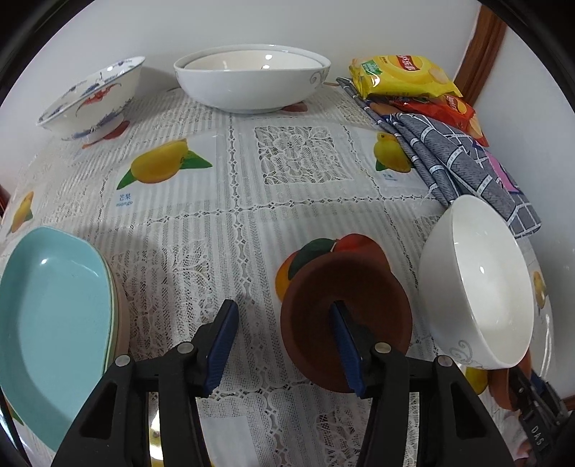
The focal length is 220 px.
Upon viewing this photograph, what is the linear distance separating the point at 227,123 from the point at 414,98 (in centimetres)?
30.4

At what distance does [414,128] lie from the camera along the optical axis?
18.7 cm

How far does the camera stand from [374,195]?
17.9 cm

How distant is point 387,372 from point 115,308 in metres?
0.118

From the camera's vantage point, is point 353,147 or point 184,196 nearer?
point 184,196

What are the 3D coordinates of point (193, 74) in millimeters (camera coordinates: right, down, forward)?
(-87, -170, 150)

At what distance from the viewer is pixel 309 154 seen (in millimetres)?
192

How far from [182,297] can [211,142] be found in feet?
0.468

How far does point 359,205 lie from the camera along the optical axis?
0.171 metres

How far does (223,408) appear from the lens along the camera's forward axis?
95mm

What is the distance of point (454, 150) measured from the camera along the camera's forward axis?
0.514 feet

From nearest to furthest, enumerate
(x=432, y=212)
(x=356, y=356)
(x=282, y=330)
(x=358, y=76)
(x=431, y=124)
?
(x=356, y=356)
(x=282, y=330)
(x=432, y=212)
(x=431, y=124)
(x=358, y=76)

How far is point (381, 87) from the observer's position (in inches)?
9.38

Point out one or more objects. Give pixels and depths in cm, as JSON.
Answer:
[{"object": "tablecloth", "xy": [230, 223], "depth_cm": 14.9}]

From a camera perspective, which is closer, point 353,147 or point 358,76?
point 353,147

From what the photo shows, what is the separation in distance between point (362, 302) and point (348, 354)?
0.041m

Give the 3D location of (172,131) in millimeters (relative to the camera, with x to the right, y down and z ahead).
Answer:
(-123, -132, 196)

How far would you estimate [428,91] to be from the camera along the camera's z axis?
0.710 ft
